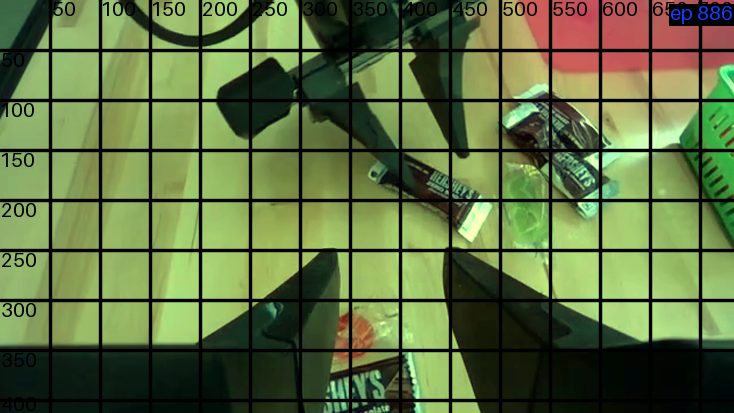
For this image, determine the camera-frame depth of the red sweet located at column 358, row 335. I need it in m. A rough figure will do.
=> The distance between the lens and the red sweet located at column 358, row 335 is 0.20 m.
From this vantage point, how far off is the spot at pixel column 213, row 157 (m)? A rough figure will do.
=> The estimated depth of the spot at pixel column 213, row 157 from the camera is 0.26 m.
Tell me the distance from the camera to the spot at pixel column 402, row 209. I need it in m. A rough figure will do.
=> Seen from the camera, the spot at pixel column 402, row 209 lies at a depth of 0.24 m.
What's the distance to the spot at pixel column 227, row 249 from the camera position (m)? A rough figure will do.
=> The z-distance from the camera to the spot at pixel column 227, row 249 is 0.22 m.
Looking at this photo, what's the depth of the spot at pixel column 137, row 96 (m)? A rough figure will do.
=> In this image, the depth of the spot at pixel column 137, row 96 is roughly 0.28 m.
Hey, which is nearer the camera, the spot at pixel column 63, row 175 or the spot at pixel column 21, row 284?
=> Depth-wise, of the spot at pixel column 63, row 175 and the spot at pixel column 21, row 284, the nearer is the spot at pixel column 21, row 284.
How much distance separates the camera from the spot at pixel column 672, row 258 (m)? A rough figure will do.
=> The spot at pixel column 672, row 258 lies at roughly 0.23 m from the camera.
